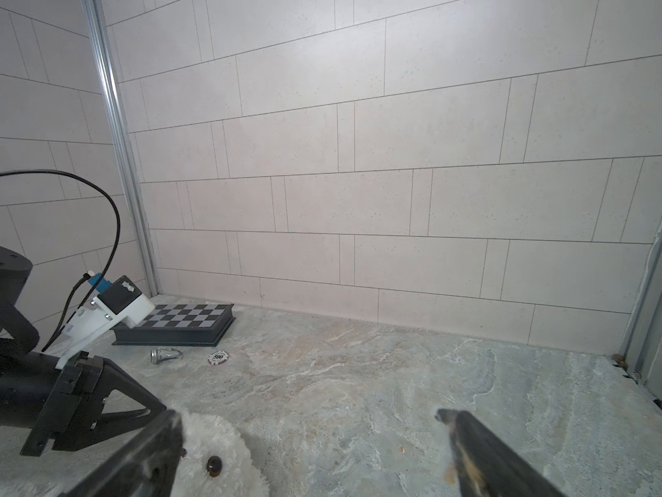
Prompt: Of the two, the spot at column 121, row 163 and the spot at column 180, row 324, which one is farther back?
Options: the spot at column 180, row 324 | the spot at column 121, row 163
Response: the spot at column 121, row 163

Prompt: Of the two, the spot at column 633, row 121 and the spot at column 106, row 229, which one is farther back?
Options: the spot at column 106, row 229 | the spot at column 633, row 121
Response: the spot at column 106, row 229

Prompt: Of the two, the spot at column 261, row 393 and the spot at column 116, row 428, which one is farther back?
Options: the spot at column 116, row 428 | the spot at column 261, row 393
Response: the spot at column 261, row 393

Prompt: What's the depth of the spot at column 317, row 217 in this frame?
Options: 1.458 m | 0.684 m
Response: 0.684 m

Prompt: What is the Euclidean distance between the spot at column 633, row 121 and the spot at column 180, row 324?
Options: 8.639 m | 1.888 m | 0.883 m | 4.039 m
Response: 0.883 m

